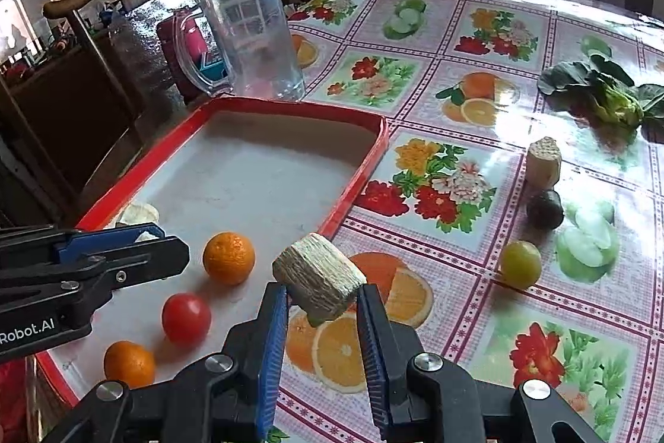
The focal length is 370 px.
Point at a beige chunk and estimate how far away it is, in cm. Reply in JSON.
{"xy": [321, 279], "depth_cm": 11.6}
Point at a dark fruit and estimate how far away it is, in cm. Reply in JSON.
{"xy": [545, 212], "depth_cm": 20.1}
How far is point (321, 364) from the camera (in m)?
0.187
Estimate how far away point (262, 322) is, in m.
0.097
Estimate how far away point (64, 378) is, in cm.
19.6
